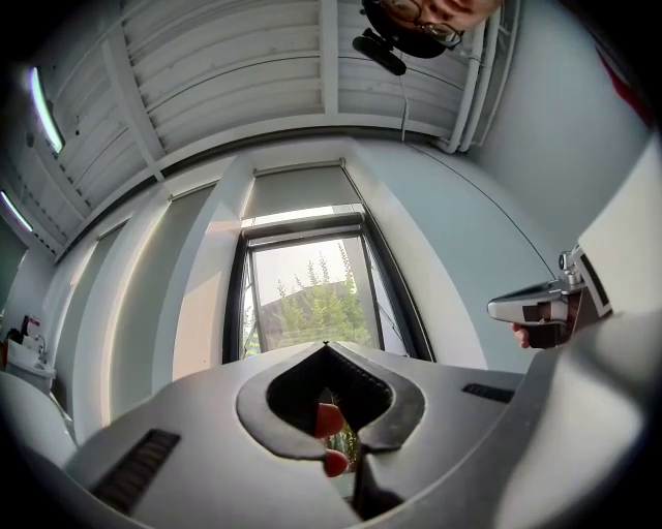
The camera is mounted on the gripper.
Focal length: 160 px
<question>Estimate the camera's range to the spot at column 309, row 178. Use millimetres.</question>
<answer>1052 mm</answer>
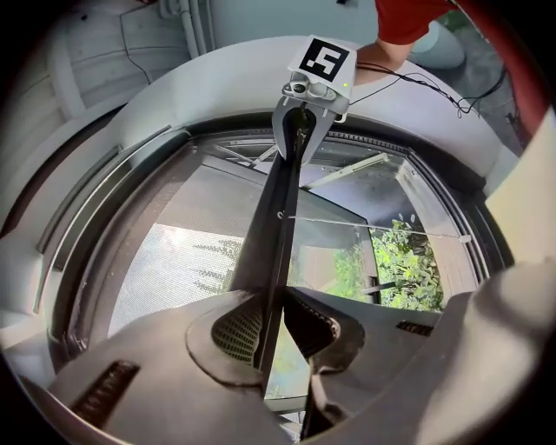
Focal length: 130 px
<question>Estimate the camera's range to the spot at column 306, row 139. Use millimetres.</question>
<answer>185 mm</answer>
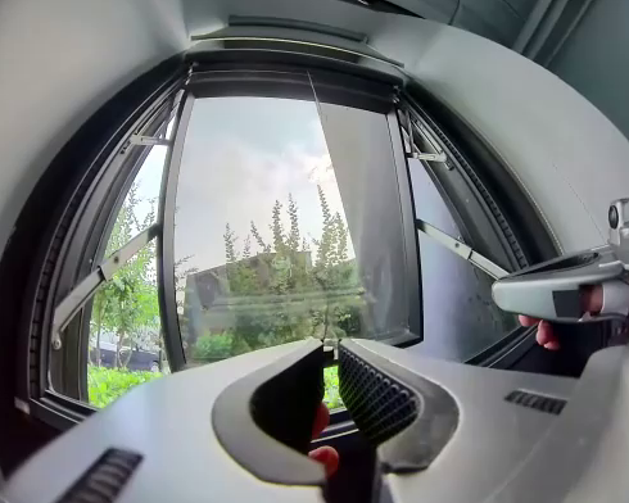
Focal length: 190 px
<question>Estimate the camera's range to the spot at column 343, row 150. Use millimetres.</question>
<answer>532 mm</answer>
